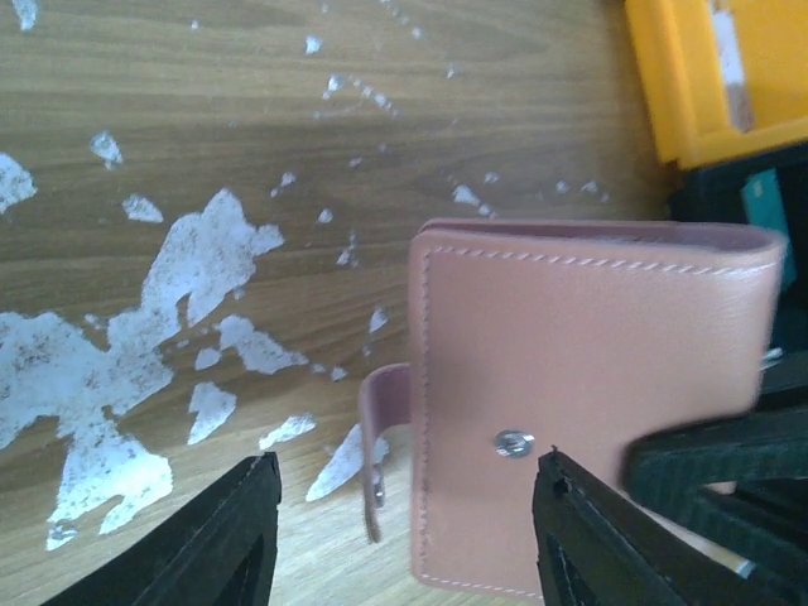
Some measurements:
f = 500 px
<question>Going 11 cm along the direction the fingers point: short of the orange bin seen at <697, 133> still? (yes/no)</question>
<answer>Yes</answer>
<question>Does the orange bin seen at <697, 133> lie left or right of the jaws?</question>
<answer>Right</answer>
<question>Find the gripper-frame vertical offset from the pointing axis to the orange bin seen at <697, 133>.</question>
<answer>4.3 cm up</answer>
